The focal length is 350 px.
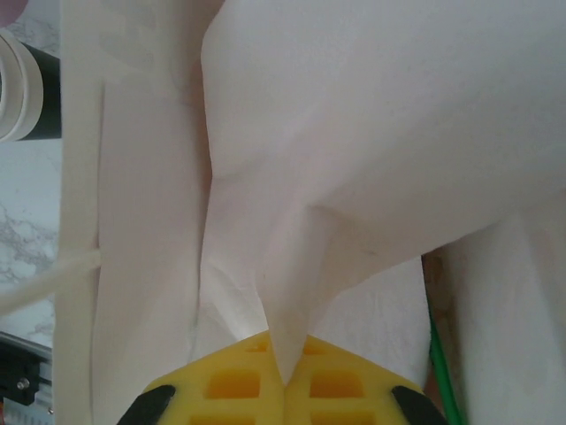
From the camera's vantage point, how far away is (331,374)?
0.071 metres

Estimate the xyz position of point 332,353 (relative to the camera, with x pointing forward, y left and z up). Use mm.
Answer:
(77, -11, -31)

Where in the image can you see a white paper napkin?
(354, 168)

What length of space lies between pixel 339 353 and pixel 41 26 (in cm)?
45.2

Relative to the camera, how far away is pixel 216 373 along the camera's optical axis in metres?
0.070

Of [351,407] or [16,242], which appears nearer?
[351,407]

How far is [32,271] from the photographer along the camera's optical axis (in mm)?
419

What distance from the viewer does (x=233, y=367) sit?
71 millimetres

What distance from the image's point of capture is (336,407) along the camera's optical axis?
5.8 cm

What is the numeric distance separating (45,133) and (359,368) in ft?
1.066

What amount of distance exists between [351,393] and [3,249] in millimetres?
504

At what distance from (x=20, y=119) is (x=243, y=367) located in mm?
281

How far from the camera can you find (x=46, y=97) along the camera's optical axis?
0.268 m

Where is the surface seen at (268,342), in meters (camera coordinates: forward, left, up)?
(0.083, 0.003, -0.030)

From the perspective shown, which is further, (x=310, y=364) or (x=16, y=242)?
(x=16, y=242)

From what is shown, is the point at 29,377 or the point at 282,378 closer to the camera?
the point at 282,378

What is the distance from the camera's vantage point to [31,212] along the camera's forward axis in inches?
15.92

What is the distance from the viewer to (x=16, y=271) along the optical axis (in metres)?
0.425
